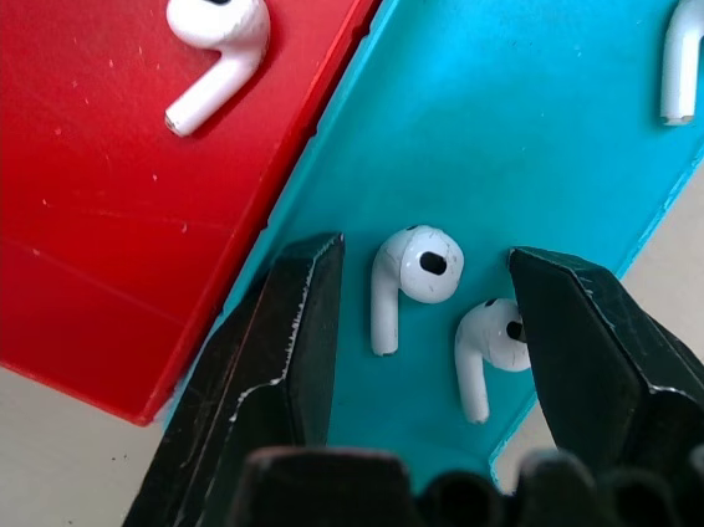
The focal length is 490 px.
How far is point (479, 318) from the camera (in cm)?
10.4
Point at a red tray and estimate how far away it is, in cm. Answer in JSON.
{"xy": [131, 225], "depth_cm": 9.6}
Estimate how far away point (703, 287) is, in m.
0.12
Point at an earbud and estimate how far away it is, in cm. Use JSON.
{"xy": [418, 262], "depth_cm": 9.4}
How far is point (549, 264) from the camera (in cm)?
8.7
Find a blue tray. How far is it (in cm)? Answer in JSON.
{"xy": [490, 117], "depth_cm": 10.2}
